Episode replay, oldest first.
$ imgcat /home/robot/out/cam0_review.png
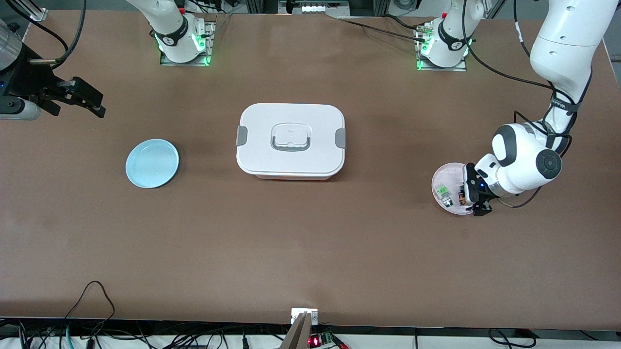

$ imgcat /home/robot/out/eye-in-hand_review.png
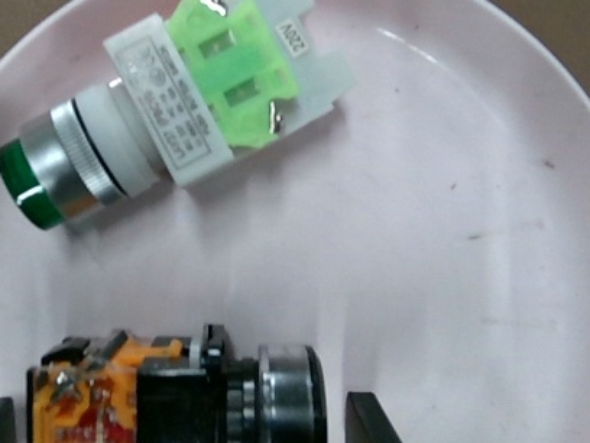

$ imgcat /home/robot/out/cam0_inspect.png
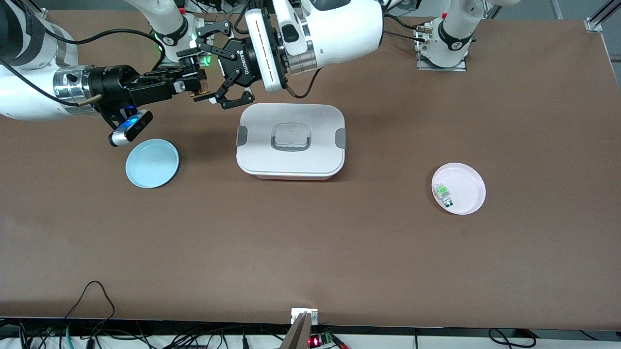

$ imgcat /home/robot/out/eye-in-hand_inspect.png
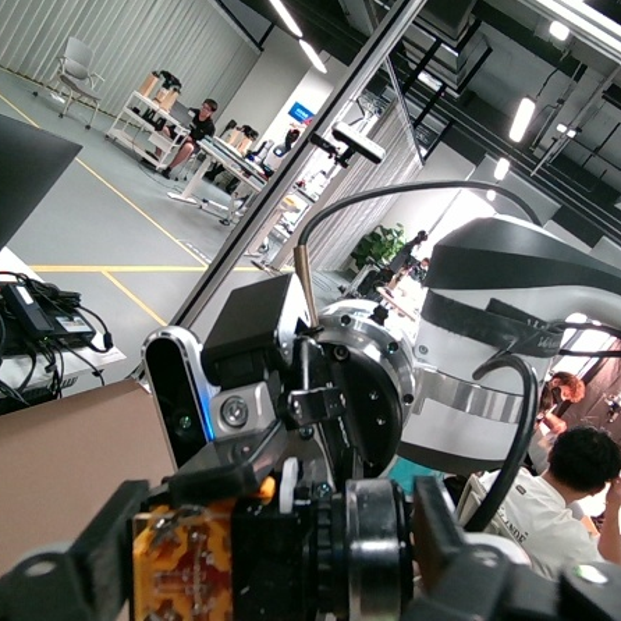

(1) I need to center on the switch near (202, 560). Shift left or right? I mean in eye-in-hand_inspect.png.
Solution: left
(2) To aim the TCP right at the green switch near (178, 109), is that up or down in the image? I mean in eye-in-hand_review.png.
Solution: up
